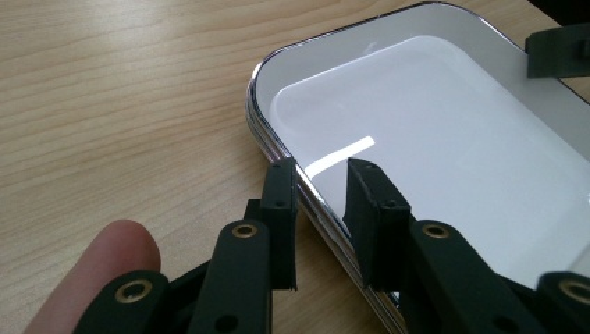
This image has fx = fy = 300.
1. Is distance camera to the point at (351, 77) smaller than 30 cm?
yes
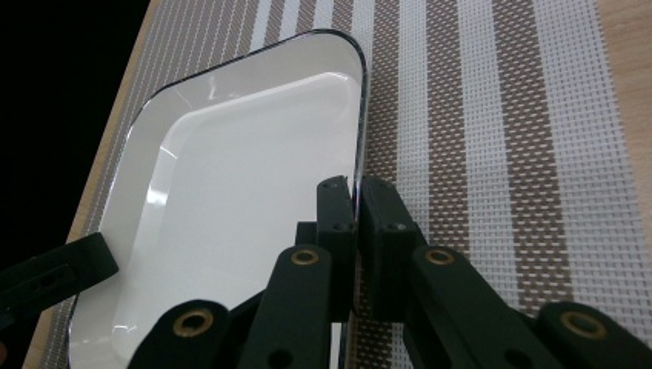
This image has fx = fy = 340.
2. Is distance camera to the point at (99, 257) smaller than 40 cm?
yes
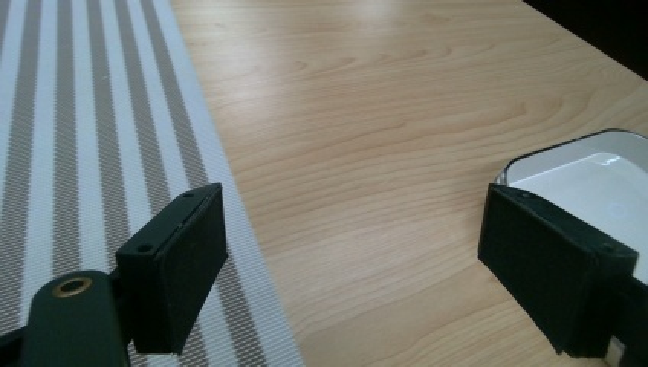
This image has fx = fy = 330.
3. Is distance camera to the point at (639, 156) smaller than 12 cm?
no
